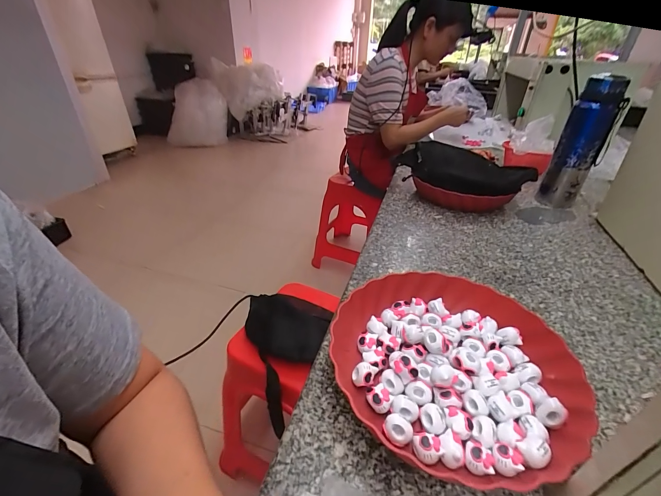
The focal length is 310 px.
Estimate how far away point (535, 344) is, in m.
0.311
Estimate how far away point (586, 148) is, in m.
0.645
